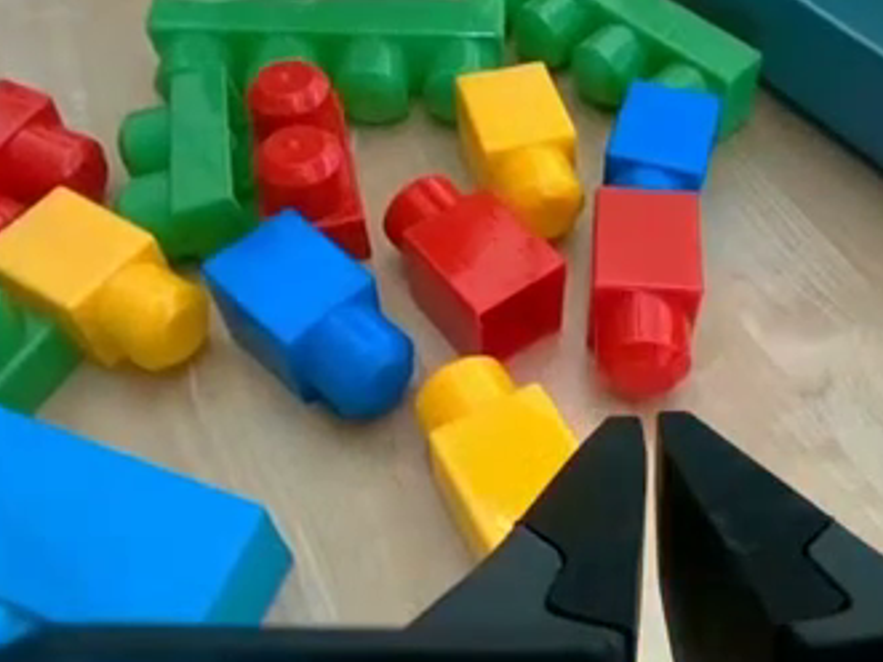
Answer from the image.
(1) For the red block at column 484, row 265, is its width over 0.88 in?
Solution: Yes.
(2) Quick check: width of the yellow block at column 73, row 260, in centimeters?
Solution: 3.4 cm.
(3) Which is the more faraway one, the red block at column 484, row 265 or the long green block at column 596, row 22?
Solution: The long green block.
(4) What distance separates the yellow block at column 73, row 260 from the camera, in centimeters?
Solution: 23.6 cm.
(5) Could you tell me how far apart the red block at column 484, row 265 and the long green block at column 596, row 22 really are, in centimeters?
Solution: 12.8 cm.
